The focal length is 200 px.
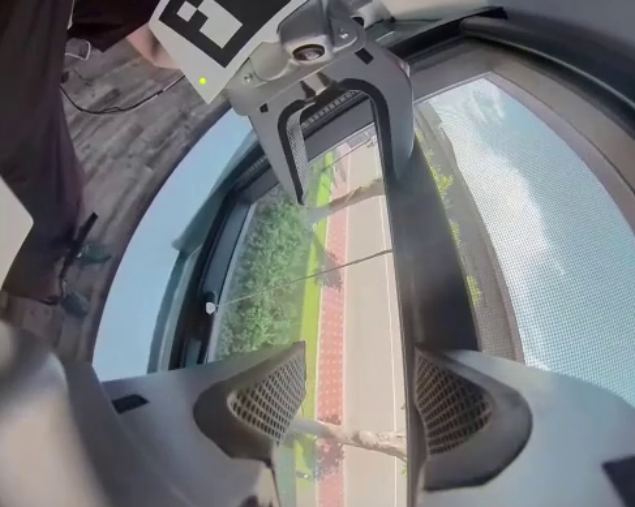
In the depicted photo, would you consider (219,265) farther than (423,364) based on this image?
Yes

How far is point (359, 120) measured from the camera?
324mm

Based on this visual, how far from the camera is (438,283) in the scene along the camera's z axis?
105 millimetres

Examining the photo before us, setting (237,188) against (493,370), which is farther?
(237,188)

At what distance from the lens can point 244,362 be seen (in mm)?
79

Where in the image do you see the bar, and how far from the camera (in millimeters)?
[437, 250], 111 millimeters

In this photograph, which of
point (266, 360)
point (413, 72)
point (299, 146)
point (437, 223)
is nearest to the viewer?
point (266, 360)

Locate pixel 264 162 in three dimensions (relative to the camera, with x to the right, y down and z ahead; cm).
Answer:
(-13.7, -22.2, 46.2)

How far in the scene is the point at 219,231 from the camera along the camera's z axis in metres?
0.548

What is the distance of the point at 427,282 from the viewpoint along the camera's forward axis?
0.109 metres

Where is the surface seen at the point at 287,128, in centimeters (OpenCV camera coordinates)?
(-2.7, -9.8, 14.2)

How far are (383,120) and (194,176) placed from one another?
1.573 metres

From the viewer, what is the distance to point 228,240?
21.98 inches

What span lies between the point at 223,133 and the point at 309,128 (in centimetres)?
168.7

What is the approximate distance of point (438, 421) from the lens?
65mm

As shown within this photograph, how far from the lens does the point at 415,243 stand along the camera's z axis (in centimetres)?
12.1

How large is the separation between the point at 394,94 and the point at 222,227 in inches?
22.04
